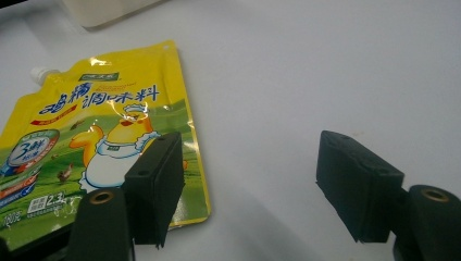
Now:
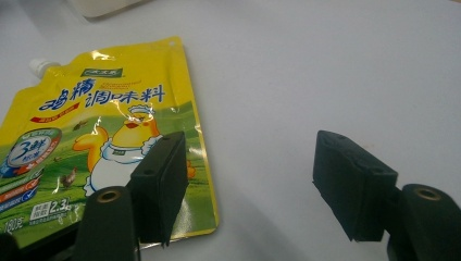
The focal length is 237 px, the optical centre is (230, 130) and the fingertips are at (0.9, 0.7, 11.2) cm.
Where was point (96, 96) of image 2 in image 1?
[92, 97]
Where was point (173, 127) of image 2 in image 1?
[166, 124]
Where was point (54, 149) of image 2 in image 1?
[52, 148]
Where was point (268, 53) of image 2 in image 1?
[261, 52]
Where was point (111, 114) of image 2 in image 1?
[107, 114]
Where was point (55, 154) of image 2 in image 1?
[53, 152]
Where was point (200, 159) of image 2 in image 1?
[192, 152]
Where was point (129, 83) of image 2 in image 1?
[125, 85]
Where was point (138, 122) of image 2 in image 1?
[133, 120]
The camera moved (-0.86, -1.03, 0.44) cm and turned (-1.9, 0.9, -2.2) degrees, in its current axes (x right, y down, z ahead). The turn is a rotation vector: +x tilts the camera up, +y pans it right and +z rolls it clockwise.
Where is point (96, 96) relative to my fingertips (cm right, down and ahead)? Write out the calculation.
Same point in image 1: (92, 97)
Lens distortion: small
Corrected for the turn = (92, 97) rotated by (1.9, -0.9, 2.2) degrees = (88, 83)
Disparity in y = 83 − 96 = -13 px
Pixels from centre = 83 − 130 = -47 px
Depth = (focal length × move down − pixels from centre × move ahead) ÷ disparity = (237 × (-1.03) − (-47) × 0.44) ÷ (-13) = (-244.11 − (-20.68)) ÷ (-13) = -223.43 ÷ (-13) = 17.2 cm
Right of the camera = (x − centre x) × depth ÷ focal length = (96 − 230) × 17.2 ÷ 237 = -9.7 cm
Down from the camera = (y − centre y) × depth ÷ focal length = (96 − 130) × 17.2 ÷ 237 = -2.5 cm
Offset = (right, down, depth) − fingertips = (-9.7, -2.5, 17.2) − (0.9, 0.7, 11.2) = (-10.6, -3.2, 6.0) cm
Would closing now pinch that exact spot? no
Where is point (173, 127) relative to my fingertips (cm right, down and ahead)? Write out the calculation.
Same point in image 1: (166, 124)
Lens distortion: small, but the parallax is too slight for a reliable depth
Depth ≈ 16.6 cm
Right of the camera = (x − centre x) × depth ÷ focal length = (173 − 230) × 16.6 ÷ 237 = -4.0 cm
Down from the camera = (y − centre y) × depth ÷ focal length = (127 − 130) × 16.6 ÷ 237 = -0.2 cm
Offset = (right, down, depth) − fingertips = (-4.0, -0.2, 16.6) − (0.9, 0.7, 11.2) = (-4.9, -0.9, 5.4) cm
Would closing now pinch that exact spot? no
